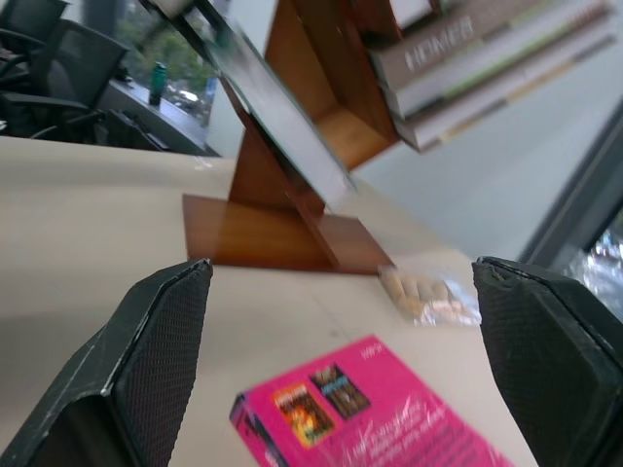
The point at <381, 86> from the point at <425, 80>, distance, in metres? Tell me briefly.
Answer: roughly 0.045 m
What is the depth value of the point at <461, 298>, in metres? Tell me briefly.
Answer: Depth: 0.488 m.
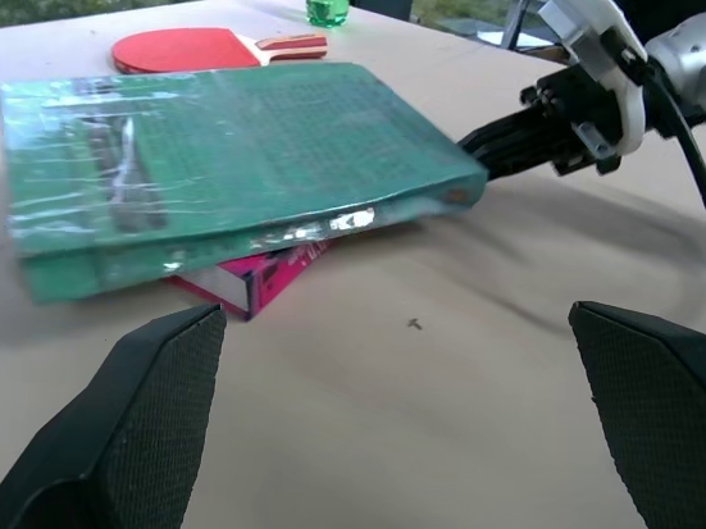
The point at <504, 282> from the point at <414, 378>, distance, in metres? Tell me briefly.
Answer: roughly 0.089 m
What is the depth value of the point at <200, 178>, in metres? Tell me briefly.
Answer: Depth: 0.253 m.
